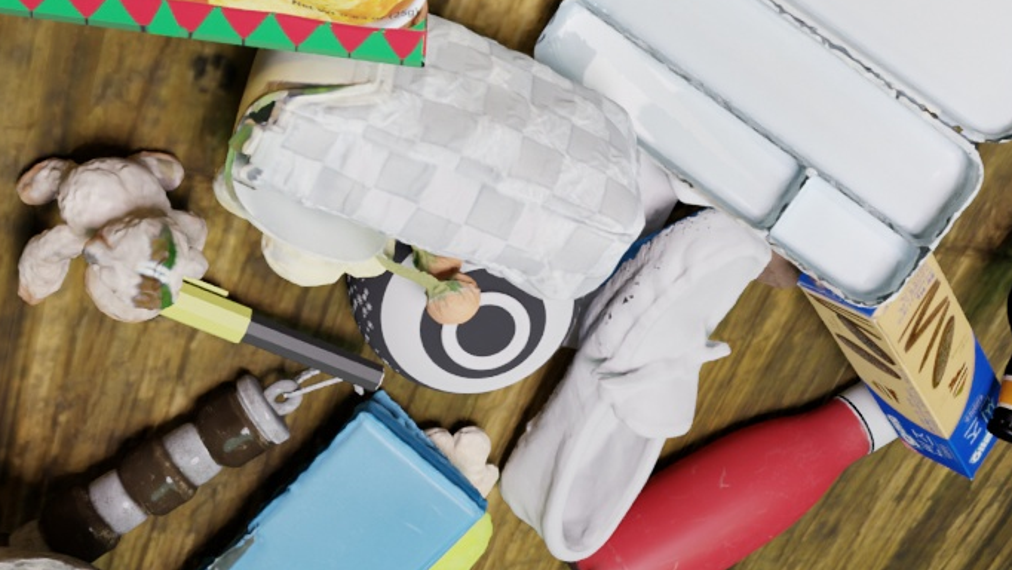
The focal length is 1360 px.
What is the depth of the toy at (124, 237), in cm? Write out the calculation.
Edges: (18, 263), (208, 263)
Physical size parallel to the image plane ≈ 8.1 cm
Apparent size = 208 - 18 = 190 px
Depth = focal length * physical size / apparent size = 1360 * 8.1 / 190 = 58.0 cm
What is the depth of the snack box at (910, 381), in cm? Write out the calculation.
Edges: (801, 275), (972, 478)
Physical size parallel to the image plane ≈ 15.6 cm
Apparent size = sqrt((972 - 801)^2 + (478 - 275)^2) = 265 px
Depth = focal length * physical size / apparent size = 1360 * 15.6 / 265 = 80.1 cm
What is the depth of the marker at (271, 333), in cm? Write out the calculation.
Edges: (178, 298), (383, 378)
Physical size parallel to the image plane ≈ 10.8 cm
Apparent size = sqrt((383 - 178)^2 + (378 - 298)^2) = 220 px
Depth = focal length * physical size / apparent size = 1360 * 10.8 / 220 = 66.8 cm
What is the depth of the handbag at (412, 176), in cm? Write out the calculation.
Edges: (252, 73), (646, 222)
Physical size parallel to the image plane ≈ 17.9 cm
Apparent size = sqrt((646 - 252)^2 + (222 - 73)^2) = 421 px
Depth = focal length * physical size / apparent size = 1360 * 17.9 / 421 = 57.8 cm
